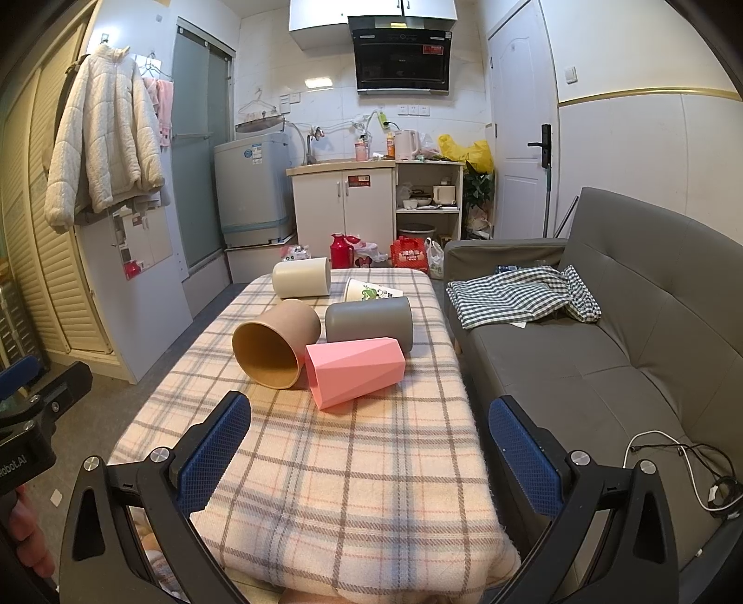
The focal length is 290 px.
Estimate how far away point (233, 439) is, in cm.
8.9
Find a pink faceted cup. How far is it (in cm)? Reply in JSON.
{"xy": [355, 372], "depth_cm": 26.9}
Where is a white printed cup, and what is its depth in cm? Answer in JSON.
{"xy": [372, 291], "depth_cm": 39.9}
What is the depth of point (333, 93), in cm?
178.7
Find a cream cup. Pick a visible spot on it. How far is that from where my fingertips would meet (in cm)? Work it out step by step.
Where the fingertips would meet: at (374, 391), depth ≈ 12.9 cm
Cream cup: at (302, 278), depth ≈ 49.4 cm
Forward = object depth - fingertip depth = 49.4 - 12.9 = 36.5 cm
Right of the fingertips ≈ -12.4 cm
Down from the fingertips ≈ -9.6 cm
Distance = √(forward² + right² + down²) = √(36.5² + (-12.4)² + (-9.6)²) = 39.7 cm
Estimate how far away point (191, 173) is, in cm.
143.6
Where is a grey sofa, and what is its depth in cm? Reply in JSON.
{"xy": [604, 353], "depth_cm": 61.1}
